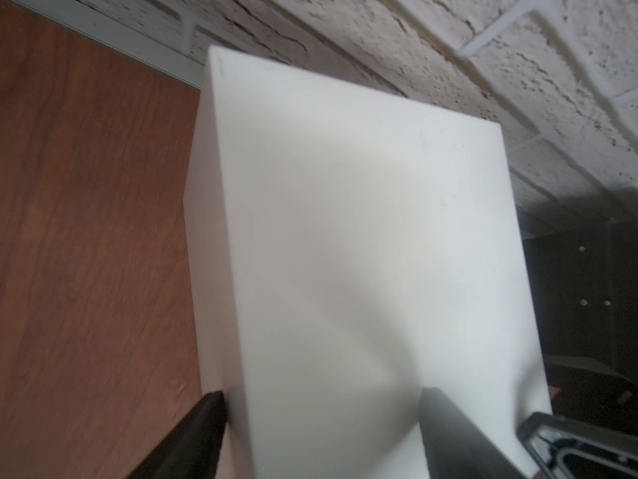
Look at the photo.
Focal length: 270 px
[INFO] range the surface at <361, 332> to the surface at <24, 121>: 9.1 in.
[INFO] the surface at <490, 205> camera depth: 4.8 in.
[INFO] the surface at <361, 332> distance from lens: 3.4 in.
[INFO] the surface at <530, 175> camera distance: 12.7 in.
